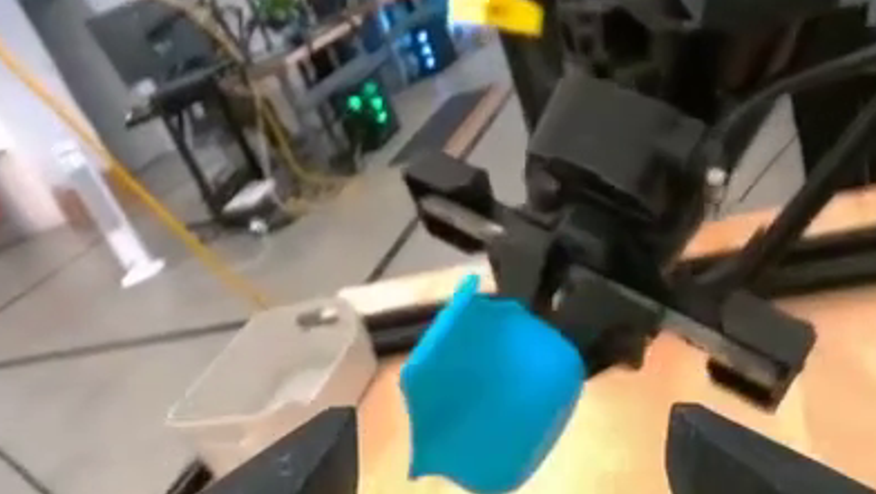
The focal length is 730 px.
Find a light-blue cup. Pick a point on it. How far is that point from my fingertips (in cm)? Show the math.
Where the fingertips would meet: at (526, 435), depth ≈ 11.0 cm
Light-blue cup: at (490, 378), depth ≈ 22.2 cm
Ahead = object depth - fingertip depth = 22.2 - 11.0 = 11.2 cm
Right of the fingertips ≈ -0.1 cm
Down from the fingertips ≈ 0.2 cm
Straight-line distance = √(ahead² + right² + down²) = √(11.2² + (-0.1)² + 0.2²) = 11.2 cm
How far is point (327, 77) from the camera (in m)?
4.943
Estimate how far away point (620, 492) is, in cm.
50.5
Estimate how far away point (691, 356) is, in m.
0.604
